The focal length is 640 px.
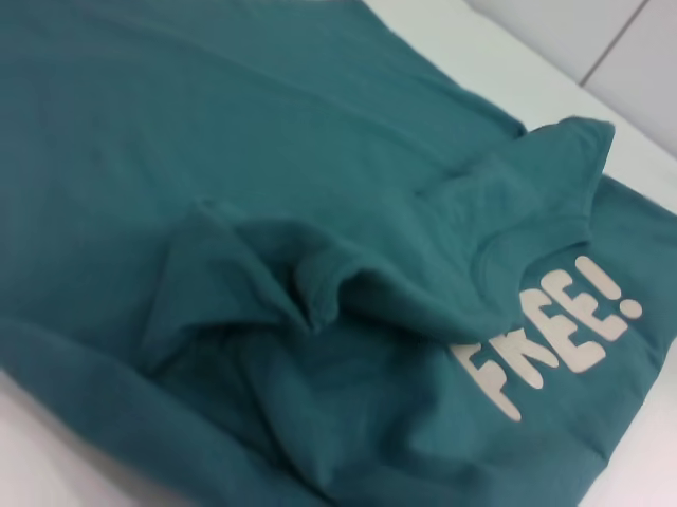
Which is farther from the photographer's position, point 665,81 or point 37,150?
point 665,81

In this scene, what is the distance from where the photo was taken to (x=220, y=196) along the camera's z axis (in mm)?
337

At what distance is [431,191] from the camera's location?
436 mm

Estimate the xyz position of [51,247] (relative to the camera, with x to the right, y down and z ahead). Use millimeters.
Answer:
(-114, -4, 265)

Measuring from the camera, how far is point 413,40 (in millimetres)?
703

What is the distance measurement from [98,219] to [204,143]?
0.101 m

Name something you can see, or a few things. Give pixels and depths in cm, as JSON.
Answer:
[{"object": "rumpled shirt", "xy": [213, 158], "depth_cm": 36.1}]

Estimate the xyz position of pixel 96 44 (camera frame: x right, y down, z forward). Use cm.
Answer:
(-14.2, -12.9, 39.3)

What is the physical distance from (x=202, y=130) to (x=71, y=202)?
0.111 m

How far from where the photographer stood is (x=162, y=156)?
339 mm

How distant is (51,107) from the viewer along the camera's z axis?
0.327 meters

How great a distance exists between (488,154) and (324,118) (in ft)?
0.464

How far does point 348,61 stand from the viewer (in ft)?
1.823

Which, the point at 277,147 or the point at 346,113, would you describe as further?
the point at 346,113

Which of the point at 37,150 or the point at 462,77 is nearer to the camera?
the point at 37,150

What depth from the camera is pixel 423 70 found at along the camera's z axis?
60.6 centimetres

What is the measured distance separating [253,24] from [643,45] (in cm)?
55.0

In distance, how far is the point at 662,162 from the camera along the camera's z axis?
2.606 ft
